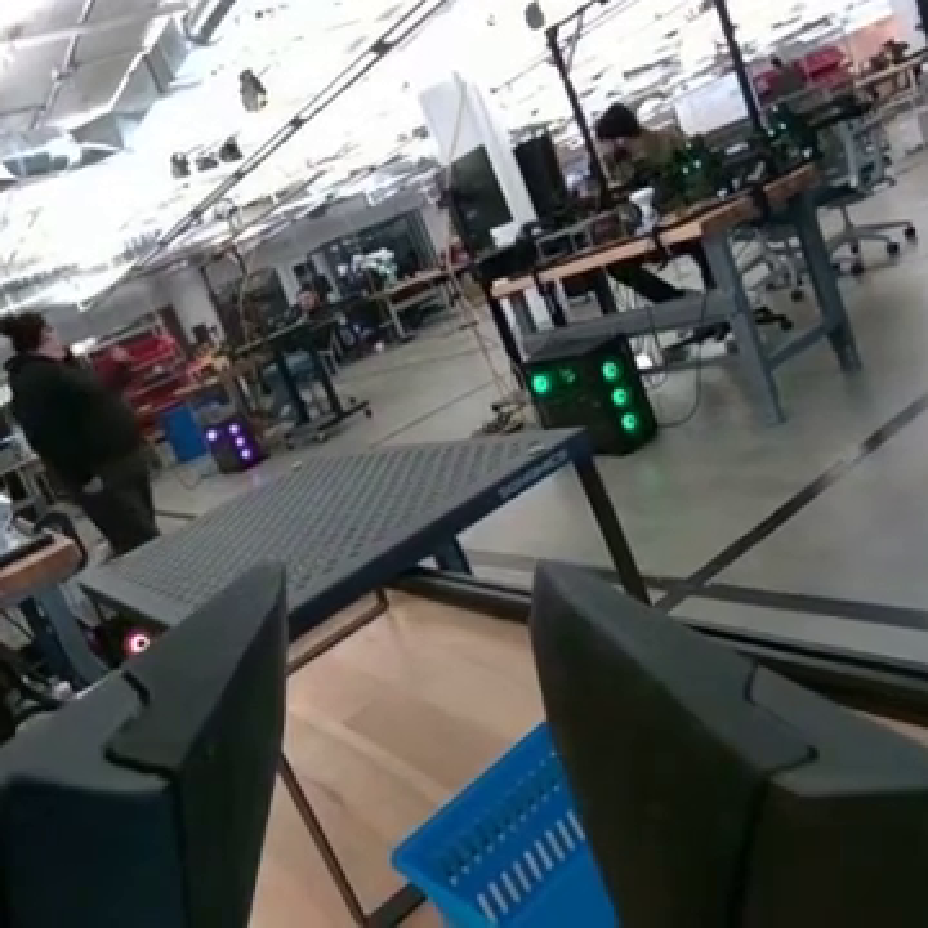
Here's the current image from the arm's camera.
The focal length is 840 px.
Say whether the arm needs to shift left or right to align with the blue basket at pixel (496, 862).

right

How far is the blue basket at pixel (496, 862) in front of your fingers, counting only the gripper's forward direction? Give it in mm. Just the number.

173

In the gripper's camera frame: up or down to point at the blue basket at pixel (496, 862)?

down

